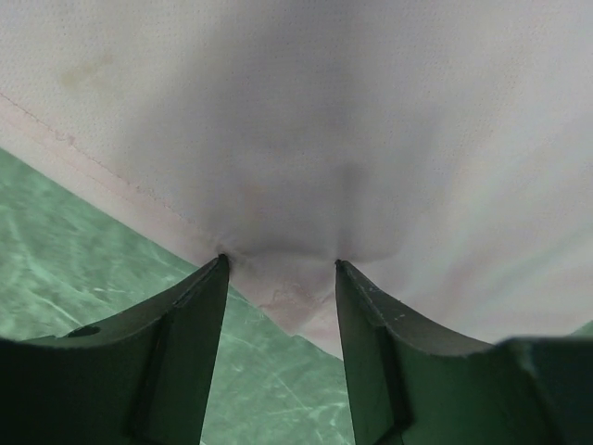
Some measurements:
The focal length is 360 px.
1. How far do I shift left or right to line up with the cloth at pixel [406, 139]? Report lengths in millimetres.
Right 46 mm.
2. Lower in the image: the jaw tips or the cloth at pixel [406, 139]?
The jaw tips.
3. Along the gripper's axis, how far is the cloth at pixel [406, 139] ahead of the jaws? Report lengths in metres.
About 0.03 m.
